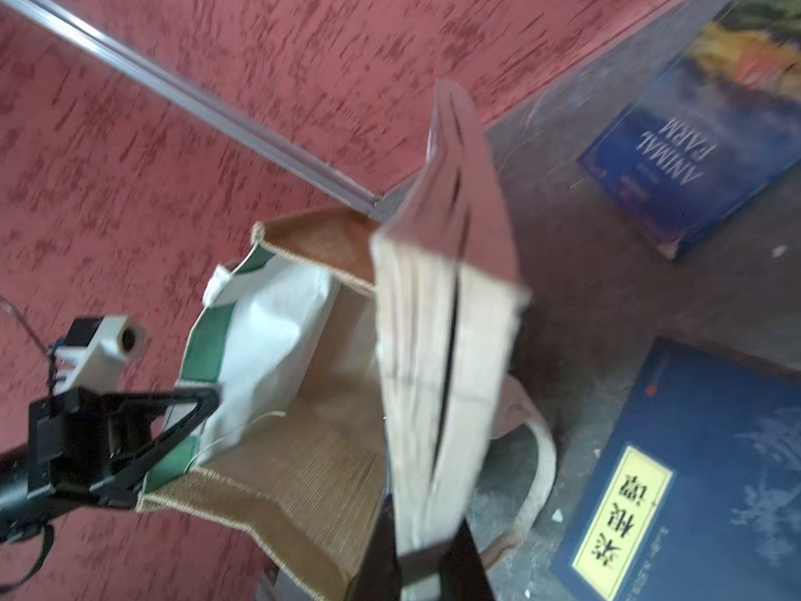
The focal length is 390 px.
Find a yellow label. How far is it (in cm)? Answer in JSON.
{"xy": [622, 516], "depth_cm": 27.5}
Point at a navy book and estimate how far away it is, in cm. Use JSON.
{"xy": [757, 483], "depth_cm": 23.0}
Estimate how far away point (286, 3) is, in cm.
52.4
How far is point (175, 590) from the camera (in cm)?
61.9
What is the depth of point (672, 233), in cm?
31.4
